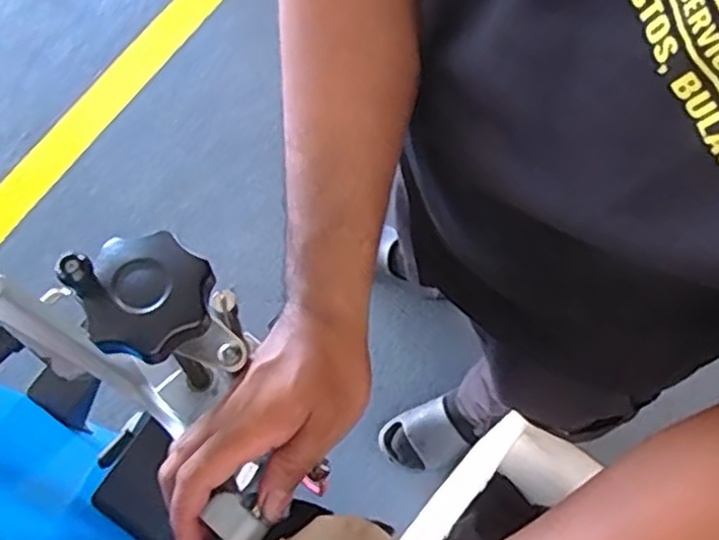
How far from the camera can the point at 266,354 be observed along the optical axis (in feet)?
1.29

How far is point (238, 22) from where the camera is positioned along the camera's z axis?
1.72 meters

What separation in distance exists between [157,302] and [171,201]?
124.1 cm

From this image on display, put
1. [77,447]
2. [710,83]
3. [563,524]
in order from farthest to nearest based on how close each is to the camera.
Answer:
1. [77,447]
2. [563,524]
3. [710,83]

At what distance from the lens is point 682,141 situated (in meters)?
0.22

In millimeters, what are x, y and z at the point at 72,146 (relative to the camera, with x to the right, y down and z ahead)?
(-664, -285, 1605)

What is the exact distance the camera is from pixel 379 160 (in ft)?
1.27

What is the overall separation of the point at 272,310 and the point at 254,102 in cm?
52.0

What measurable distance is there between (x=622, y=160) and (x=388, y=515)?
113.0 centimetres

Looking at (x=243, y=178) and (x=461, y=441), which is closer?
(x=461, y=441)

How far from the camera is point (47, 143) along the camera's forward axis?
160.5 centimetres

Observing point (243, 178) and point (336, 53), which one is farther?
point (243, 178)

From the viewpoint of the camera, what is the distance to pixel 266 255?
148.4cm

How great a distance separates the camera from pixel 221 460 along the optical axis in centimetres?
36.8

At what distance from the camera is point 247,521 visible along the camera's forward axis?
1.243ft

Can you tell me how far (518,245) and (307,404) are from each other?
15.0 centimetres

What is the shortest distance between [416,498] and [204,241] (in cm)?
69.4

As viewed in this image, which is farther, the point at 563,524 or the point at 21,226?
the point at 21,226

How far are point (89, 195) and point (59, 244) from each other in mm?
128

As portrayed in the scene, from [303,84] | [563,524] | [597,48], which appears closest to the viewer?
[597,48]

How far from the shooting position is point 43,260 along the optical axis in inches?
58.95

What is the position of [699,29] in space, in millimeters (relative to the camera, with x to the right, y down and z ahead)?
(97, -69, 199)

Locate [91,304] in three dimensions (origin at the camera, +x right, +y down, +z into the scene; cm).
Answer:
(-13.9, 1.8, 36.1)
